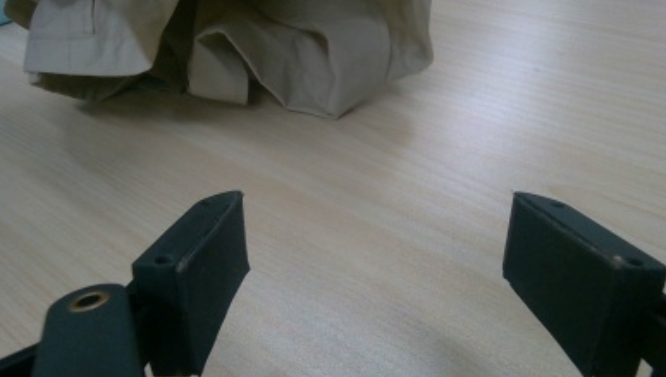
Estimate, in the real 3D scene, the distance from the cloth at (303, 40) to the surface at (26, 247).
16.3cm
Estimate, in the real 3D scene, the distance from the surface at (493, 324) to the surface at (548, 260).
5.3cm
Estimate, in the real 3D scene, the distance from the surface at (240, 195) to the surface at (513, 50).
25.9cm
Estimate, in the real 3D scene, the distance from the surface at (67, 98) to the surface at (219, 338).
19.7cm
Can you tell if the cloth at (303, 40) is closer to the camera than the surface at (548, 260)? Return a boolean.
False
